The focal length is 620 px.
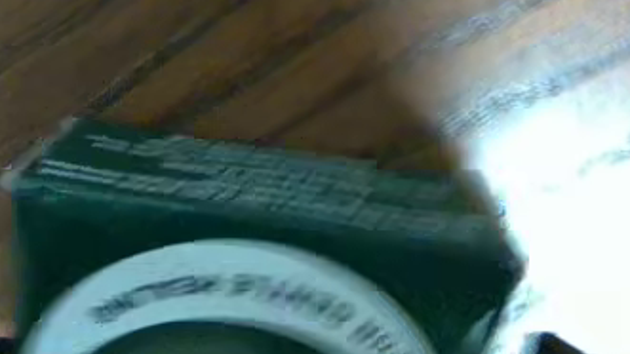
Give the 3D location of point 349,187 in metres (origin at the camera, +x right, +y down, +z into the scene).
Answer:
(0.004, 0.001, 0.083)

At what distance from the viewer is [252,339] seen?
0.069 meters

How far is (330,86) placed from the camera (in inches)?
3.73

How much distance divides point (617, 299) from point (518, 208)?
0.082 ft

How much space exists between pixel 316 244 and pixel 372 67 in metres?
0.037

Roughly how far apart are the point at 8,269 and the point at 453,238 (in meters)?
0.076

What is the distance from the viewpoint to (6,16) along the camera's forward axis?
8.9 centimetres

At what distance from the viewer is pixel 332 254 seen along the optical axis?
68 mm

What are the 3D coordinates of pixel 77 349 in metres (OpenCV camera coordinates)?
(-0.027, 0.020, 0.069)

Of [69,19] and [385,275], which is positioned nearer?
[385,275]

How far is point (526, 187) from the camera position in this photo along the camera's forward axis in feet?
0.335

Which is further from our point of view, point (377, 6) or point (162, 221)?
point (377, 6)

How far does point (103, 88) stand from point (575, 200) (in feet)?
0.253

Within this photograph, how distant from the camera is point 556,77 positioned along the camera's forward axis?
96 mm

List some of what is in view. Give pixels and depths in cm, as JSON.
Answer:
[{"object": "small dark green box", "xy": [255, 216], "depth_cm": 6.7}]

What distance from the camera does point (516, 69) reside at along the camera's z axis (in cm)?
9.5

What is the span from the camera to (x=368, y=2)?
0.090 metres
